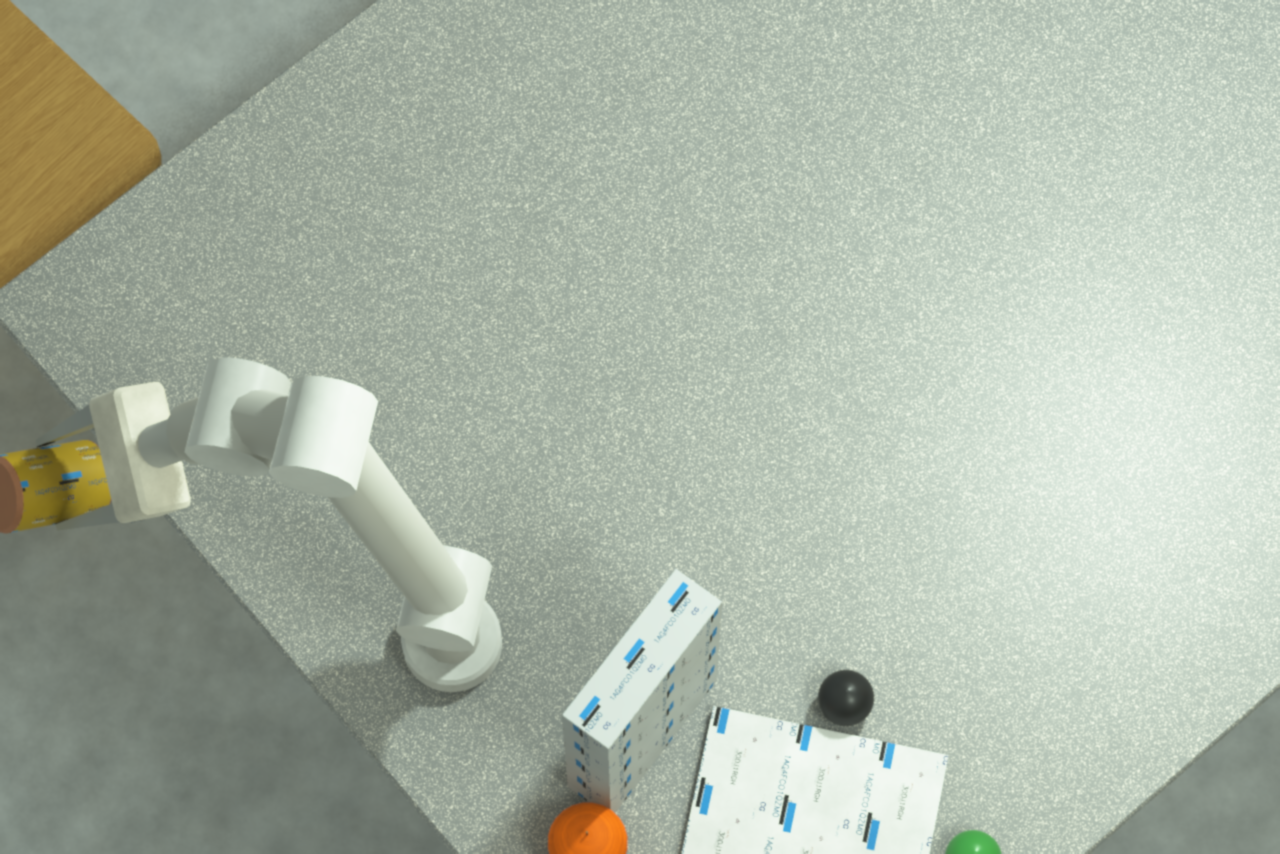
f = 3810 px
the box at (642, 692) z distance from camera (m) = 3.54
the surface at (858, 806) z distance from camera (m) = 3.78
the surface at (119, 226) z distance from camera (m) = 4.00
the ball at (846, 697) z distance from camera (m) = 3.77
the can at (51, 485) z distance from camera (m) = 3.57
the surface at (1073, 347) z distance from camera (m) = 3.95
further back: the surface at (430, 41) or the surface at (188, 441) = surface at (430, 41)
